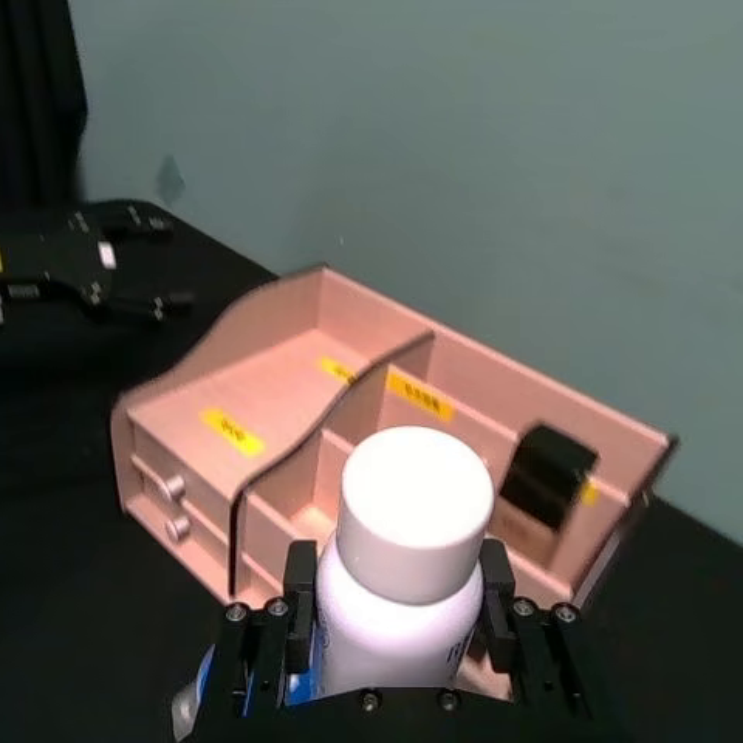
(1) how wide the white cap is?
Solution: About 0.030 m.
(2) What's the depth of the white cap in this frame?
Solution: About 0.128 m.
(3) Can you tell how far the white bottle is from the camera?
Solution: About 0.125 m.
